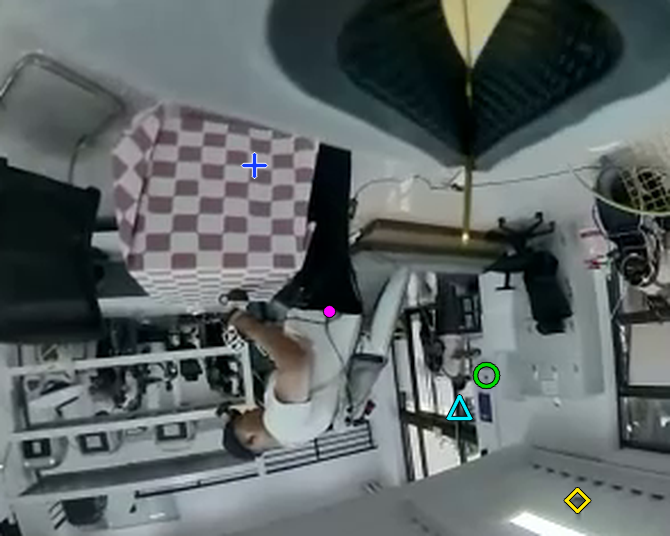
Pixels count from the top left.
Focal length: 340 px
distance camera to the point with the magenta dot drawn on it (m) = 1.50
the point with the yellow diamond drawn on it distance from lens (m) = 1.82
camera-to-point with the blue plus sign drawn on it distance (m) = 1.47
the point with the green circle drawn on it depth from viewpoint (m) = 4.72
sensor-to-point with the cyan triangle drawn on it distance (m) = 5.03
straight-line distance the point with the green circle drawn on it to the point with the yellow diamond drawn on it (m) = 2.95
